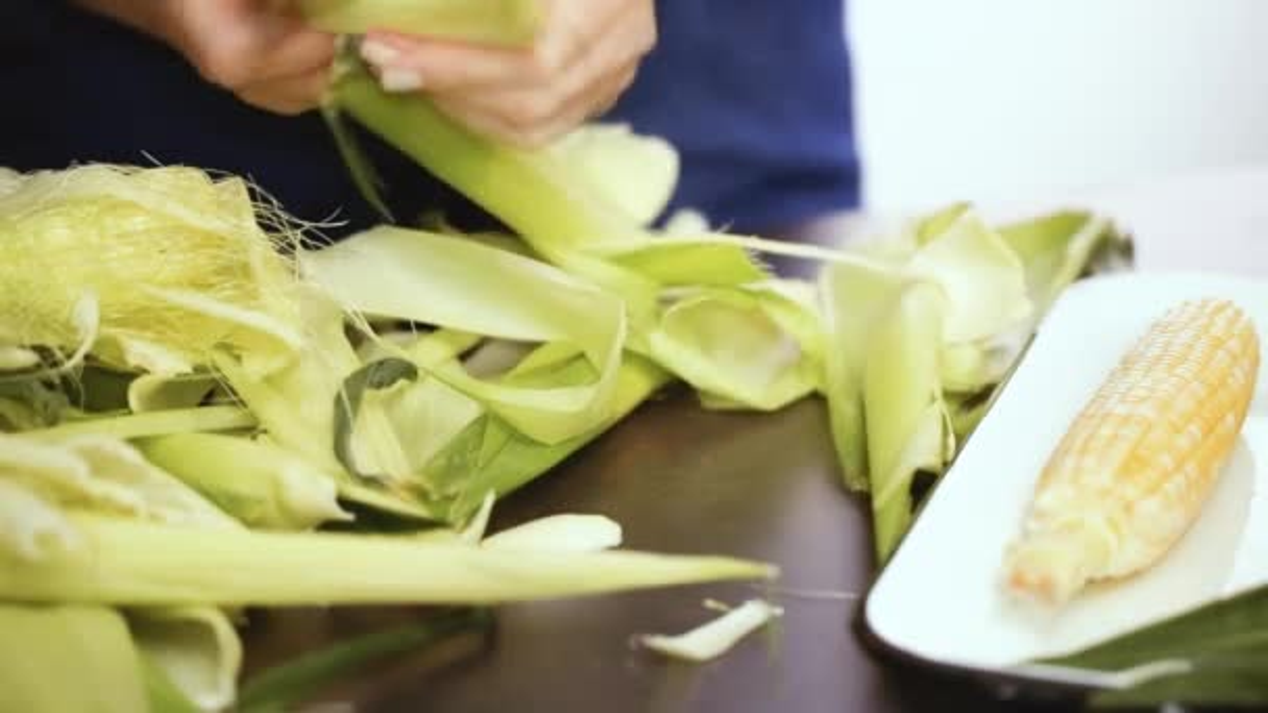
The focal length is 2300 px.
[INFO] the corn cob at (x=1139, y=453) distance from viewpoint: 875mm
